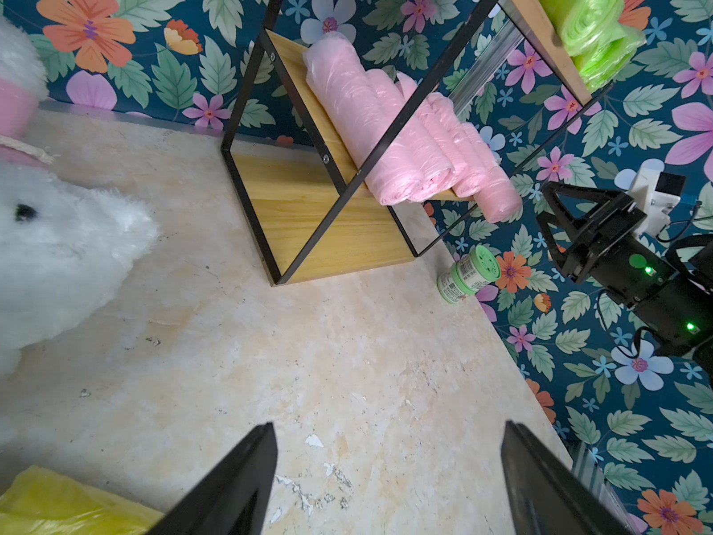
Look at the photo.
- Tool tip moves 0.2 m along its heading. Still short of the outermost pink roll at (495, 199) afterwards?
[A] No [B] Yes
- [B] Yes
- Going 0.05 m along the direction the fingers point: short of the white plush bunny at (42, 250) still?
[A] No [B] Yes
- [B] Yes
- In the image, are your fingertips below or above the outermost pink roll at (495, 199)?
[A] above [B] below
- [B] below
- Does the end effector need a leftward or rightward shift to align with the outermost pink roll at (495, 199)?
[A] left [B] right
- [B] right
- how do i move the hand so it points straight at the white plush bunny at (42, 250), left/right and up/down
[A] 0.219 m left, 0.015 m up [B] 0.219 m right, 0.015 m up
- [A] 0.219 m left, 0.015 m up
